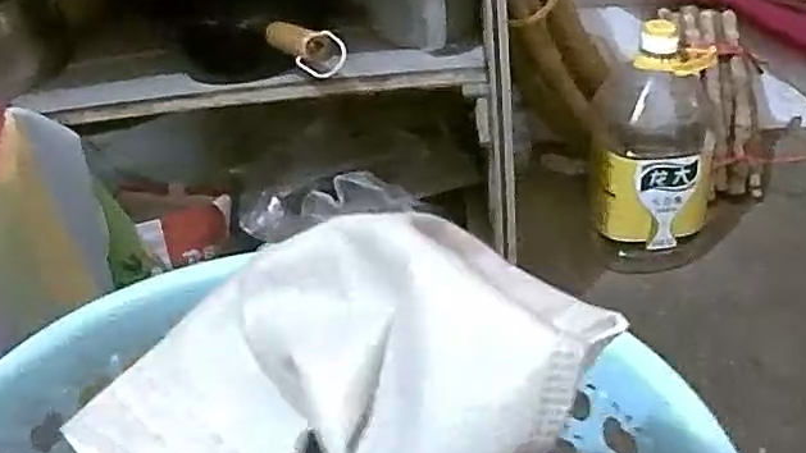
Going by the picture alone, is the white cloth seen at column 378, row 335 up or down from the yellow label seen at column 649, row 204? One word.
Down

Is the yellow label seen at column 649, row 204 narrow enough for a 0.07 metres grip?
No

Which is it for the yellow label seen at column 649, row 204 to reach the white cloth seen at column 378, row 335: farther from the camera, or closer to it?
Closer

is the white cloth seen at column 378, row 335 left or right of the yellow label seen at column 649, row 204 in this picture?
Left

